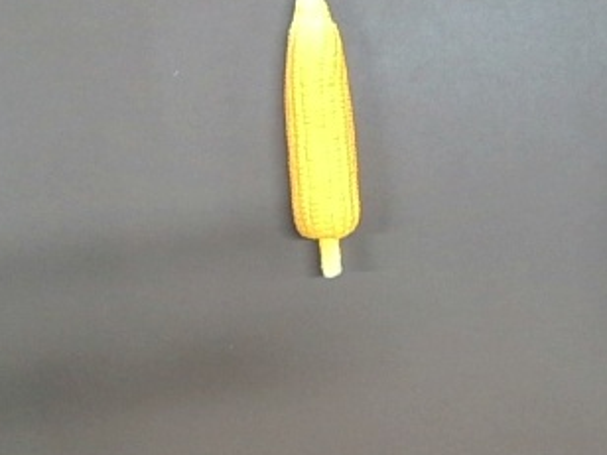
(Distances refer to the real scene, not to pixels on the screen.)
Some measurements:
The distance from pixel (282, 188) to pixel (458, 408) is 22.4 cm.
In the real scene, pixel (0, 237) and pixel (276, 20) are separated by 26.8 cm, point to point.
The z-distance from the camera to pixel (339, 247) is 58.6 cm.
